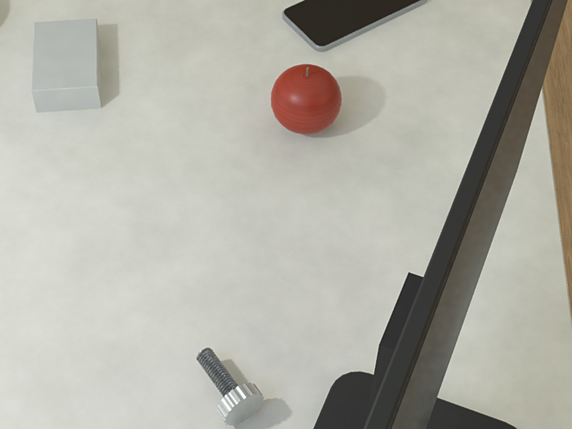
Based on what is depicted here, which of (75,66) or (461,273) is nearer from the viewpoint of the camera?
(461,273)

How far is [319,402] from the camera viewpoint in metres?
0.897

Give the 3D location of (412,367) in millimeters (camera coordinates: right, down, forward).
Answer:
(47, 57, 396)

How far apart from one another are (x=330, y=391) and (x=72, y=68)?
440mm

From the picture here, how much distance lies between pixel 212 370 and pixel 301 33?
1.446ft

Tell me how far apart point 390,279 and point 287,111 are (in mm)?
198

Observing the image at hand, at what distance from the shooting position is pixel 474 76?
1.145 metres

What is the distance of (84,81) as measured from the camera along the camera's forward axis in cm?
108.0

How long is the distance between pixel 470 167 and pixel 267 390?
49.4 cm

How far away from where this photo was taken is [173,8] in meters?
1.201

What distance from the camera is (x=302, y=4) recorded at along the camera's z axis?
1198 millimetres

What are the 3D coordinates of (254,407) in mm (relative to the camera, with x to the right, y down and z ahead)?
(-26, 159, 878)

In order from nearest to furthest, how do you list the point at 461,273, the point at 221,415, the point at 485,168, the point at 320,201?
the point at 485,168 < the point at 461,273 < the point at 221,415 < the point at 320,201

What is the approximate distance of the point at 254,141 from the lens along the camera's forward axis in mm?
1078

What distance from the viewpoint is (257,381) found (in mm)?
908

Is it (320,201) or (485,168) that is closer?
(485,168)

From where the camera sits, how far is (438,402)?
888 mm

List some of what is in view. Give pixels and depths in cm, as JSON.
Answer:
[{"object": "box", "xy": [66, 65], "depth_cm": 109.4}]
